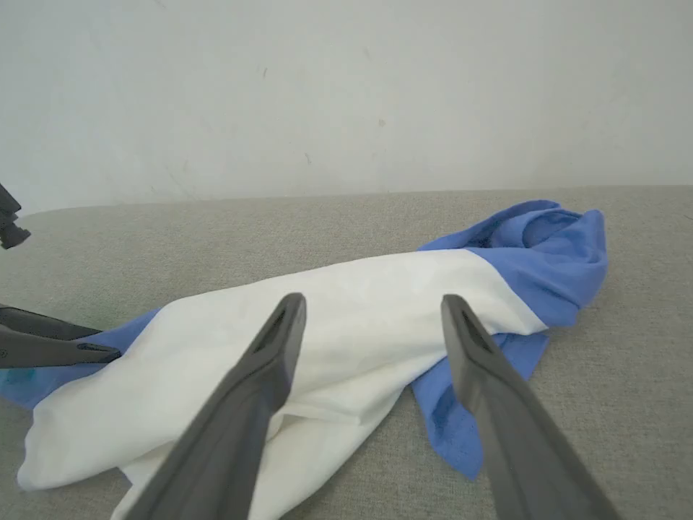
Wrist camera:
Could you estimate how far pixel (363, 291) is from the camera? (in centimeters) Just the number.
23.6
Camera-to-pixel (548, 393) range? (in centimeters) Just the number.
19.8
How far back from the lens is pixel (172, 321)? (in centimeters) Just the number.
25.9
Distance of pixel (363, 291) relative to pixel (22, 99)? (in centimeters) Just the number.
73.7
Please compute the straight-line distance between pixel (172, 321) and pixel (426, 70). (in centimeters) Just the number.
40.7
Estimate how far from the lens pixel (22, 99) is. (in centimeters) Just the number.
61.7
